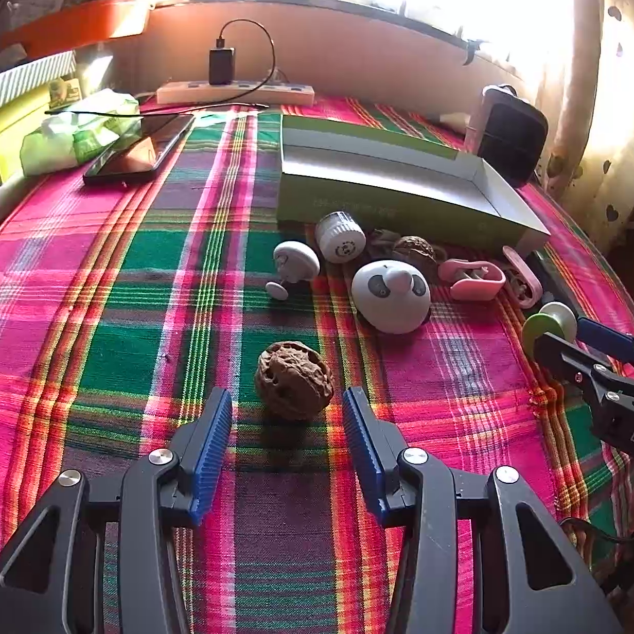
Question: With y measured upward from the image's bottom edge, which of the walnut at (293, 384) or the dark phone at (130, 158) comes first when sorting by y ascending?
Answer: the walnut

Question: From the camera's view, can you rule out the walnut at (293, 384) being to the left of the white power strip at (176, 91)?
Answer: yes

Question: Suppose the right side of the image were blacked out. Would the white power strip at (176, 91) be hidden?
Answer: no

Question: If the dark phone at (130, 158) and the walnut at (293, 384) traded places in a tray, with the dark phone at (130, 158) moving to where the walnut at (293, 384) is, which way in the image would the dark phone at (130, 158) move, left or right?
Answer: right

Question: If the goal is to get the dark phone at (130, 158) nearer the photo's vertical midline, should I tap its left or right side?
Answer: left

